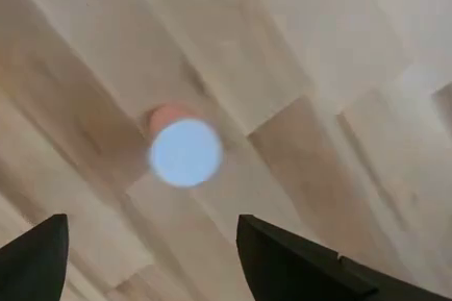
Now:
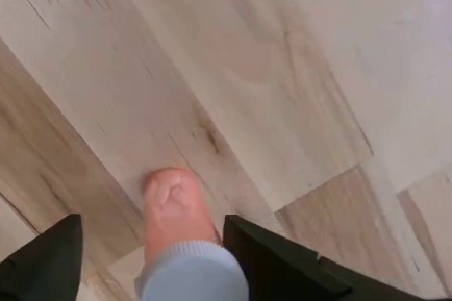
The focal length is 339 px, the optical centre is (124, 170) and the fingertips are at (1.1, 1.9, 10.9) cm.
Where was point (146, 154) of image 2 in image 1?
[149, 96]
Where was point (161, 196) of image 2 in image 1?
[161, 126]
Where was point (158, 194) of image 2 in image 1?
[159, 125]
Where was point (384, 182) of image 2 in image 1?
[324, 109]
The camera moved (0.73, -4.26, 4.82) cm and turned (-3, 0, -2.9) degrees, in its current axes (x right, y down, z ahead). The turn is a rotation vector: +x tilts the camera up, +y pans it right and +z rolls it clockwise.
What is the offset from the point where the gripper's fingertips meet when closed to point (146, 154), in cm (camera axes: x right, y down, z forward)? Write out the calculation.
Match in image 1: (149, 96)
Lens distortion: small
Corrected for the turn = (149, 96) rotated by (3, 0, 2.9) degrees = (154, 79)
Disparity in y = 79 - 154 = -75 px
Pixels from centre = 79 - 170 = -91 px
Depth = (focal length * move down - pixels from centre * move ahead) / disparity = (339 * (-4.26) - (-91) * 4.82) / (-75) = (-1444.14 - (-438.62)) / (-75) = -1005.52 / (-75) = 13.4 cm
Right of the camera = (x - centre x) * depth / focal length = (146 - 124) * 13.4 / 339 = 0.9 cm
Down from the camera = (y - centre y) * depth / focal length = (154 - 170) * 13.4 / 339 = -0.6 cm
From the fingertips = (right, down, depth) - fingertips = (0.9, -0.6, 13.4) - (1.1, 1.9, 10.9) = (-0.2, -2.5, 2.5) cm
Between the fingers? no
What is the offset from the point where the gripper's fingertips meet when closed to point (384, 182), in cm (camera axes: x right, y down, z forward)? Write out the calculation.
Match in image 1: (324, 109)
Lens distortion: small
Corrected for the turn = (324, 109) rotated by (3, 0, 2.9) degrees = (329, 101)
Disparity in y = 101 - 182 = -81 px
Pixels from centre = 101 - 170 = -69 px
Depth = (focal length * move down - pixels from centre * move ahead) / disparity = (339 * (-4.26) - (-69) * 4.82) / (-81) = (-1444.14 - (-332.58)) / (-81) = -1111.56 / (-81) = 13.7 cm
Right of the camera = (x - centre x) * depth / focal length = (384 - 124) * 13.7 / 339 = 10.5 cm
Down from the camera = (y - centre y) * depth / focal length = (182 - 170) * 13.7 / 339 = 0.5 cm
From the fingertips = (right, down, depth) - fingertips = (10.5, 0.5, 13.7) - (1.1, 1.9, 10.9) = (9.4, -1.4, 2.8) cm
Between the fingers? no
